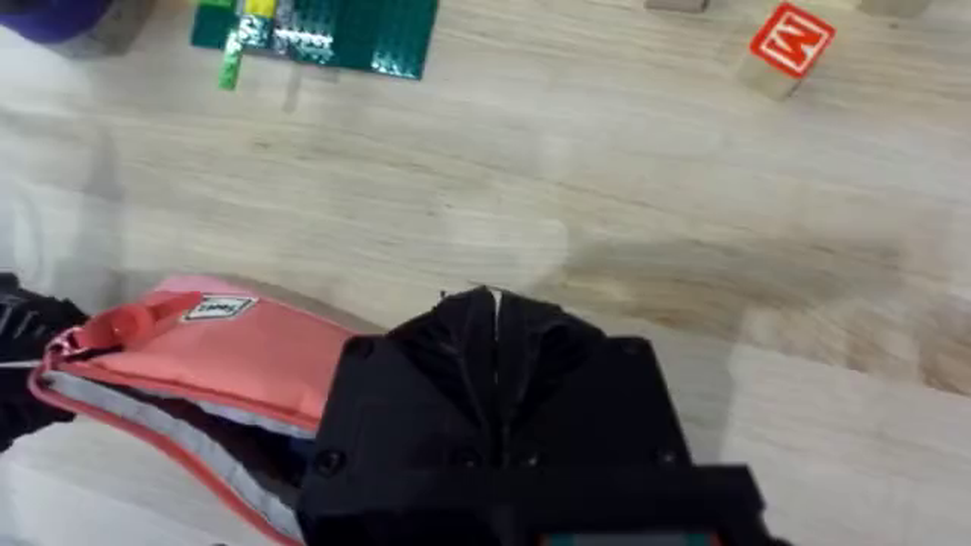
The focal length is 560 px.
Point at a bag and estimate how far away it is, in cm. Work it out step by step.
Position in the image: (201, 366)
Edges: (168, 454), (262, 298)
Apparent span = √((262 - 168)² + (454 - 298)²) = 182 px
Actual span ≈ 8.6 cm
Depth = focal length × actual span / apparent span = 560 × 8.6 / 182 = 26.5 cm
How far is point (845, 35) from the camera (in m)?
0.292
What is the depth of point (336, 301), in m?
0.332
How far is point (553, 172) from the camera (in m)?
0.314
